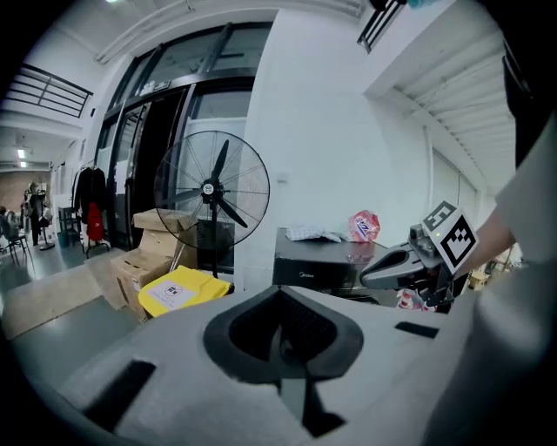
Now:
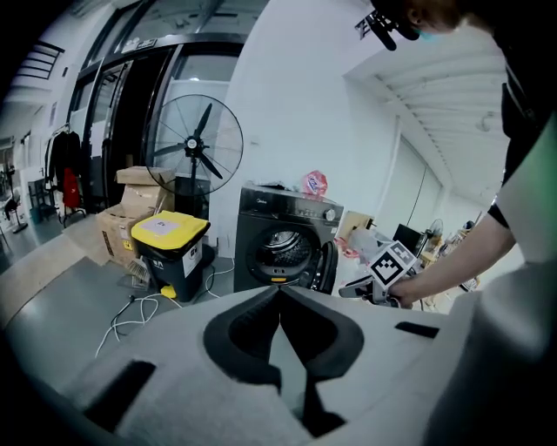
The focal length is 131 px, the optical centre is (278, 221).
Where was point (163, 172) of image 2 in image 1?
[182, 217]
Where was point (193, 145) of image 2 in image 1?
[210, 191]
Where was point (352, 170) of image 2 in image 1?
[393, 197]
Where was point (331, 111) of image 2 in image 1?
[360, 134]
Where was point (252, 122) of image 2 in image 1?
[277, 157]
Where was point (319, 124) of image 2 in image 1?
[351, 150]
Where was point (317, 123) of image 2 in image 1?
[348, 150]
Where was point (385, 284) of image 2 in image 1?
moved
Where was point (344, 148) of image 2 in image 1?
[381, 174]
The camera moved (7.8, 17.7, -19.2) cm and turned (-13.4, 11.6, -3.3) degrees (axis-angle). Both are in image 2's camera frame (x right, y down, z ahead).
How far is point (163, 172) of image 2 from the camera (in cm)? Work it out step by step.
In image 1: (182, 217)
Lens distortion: too large to triangulate
Depth ~ 98.2 cm
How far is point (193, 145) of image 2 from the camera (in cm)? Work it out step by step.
In image 1: (210, 191)
Lens distortion: too large to triangulate
Depth ~ 75.7 cm
